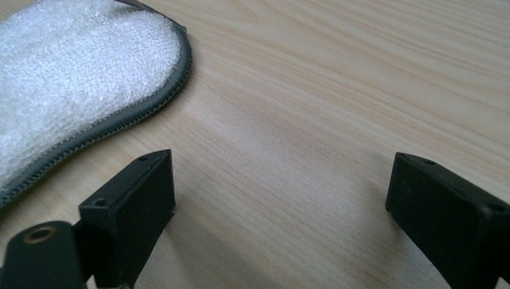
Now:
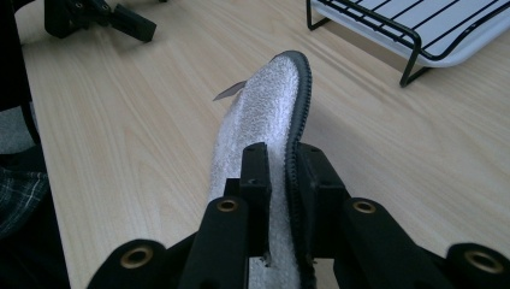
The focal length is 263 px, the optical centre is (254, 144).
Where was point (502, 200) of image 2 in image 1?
[225, 14]
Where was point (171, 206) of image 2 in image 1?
out of view
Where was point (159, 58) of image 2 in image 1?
out of view
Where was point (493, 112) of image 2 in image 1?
out of view
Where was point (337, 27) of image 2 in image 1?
out of view
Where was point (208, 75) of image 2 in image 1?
out of view
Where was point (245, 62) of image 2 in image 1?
out of view
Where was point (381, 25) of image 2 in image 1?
out of view
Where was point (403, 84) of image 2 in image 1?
out of view
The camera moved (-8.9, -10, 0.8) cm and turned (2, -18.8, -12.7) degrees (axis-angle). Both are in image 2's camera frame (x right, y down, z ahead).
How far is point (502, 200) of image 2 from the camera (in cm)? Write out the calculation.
Same point in image 1: (225, 14)
Lens distortion: small
Without the rotation = (225, 14) rotated by (-2, 18.8, 12.7) degrees = (341, 27)
Parallax in y = 27 - 200 = -173 px
Pixels from centre = 27 - 144 = -117 px
Depth = (focal length * move down - pixels from centre * move ahead) / parallax = (263 * (-10) - (-117) * 0.8) / (-173) = (-2630 - (-93.6)) / (-173) = -2536.4 / (-173) = 14.7 cm
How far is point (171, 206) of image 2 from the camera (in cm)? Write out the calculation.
Same point in image 1: out of view, so can't triangulate
Depth by eye ≈ 17.9 cm
